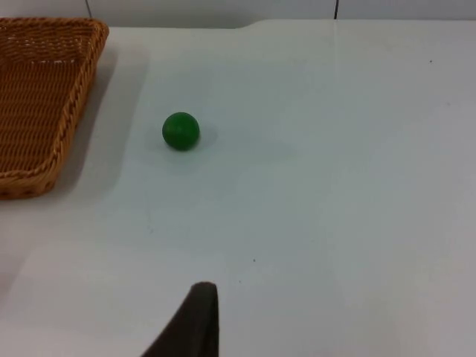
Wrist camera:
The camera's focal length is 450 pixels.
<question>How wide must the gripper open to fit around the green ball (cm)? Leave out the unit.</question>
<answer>4.6</answer>
